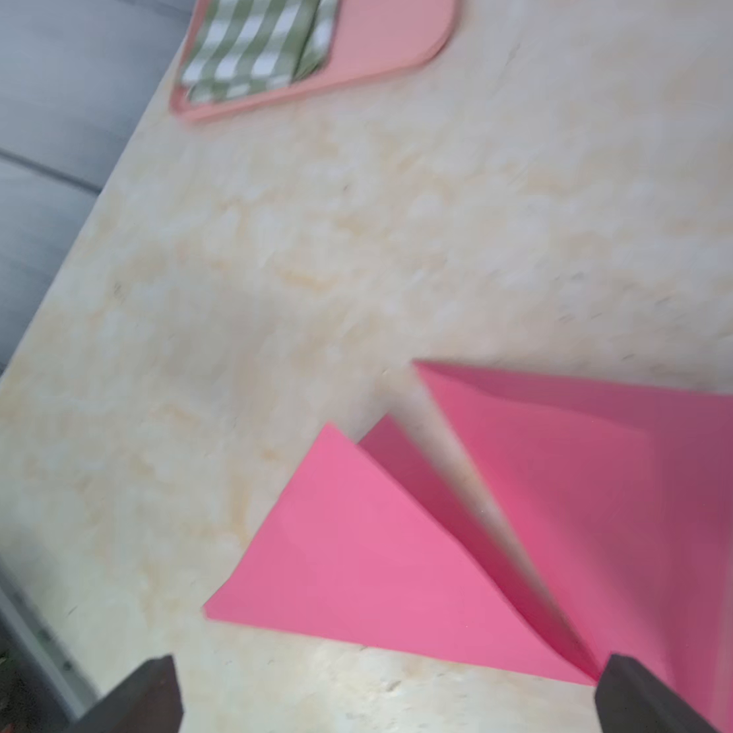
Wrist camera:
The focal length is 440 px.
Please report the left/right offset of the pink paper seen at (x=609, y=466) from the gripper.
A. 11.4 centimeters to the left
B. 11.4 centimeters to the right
B.
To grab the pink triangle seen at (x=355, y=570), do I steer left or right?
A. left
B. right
A.
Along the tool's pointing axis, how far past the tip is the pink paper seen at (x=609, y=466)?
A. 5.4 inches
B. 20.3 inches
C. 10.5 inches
A.
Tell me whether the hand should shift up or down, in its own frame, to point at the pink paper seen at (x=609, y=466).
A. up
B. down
B.
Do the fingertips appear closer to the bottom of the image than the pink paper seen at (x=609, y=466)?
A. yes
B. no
A.
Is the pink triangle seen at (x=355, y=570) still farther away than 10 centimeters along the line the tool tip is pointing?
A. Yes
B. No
A.
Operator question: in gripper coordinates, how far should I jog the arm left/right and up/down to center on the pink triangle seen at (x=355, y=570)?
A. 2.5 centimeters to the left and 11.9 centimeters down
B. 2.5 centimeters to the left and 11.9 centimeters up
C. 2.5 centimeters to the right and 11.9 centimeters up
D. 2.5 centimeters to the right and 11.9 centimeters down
A.
